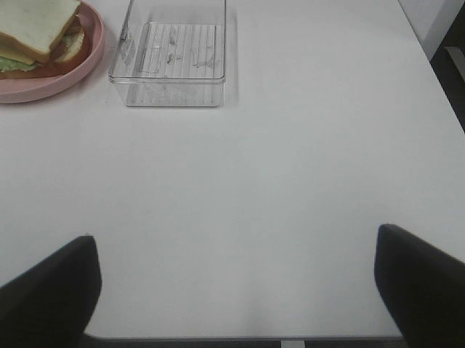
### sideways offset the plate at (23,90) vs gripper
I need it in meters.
Roughly 0.235 m to the left.

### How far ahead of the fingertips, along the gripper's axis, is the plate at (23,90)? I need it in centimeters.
About 32.9 cm, forward only.

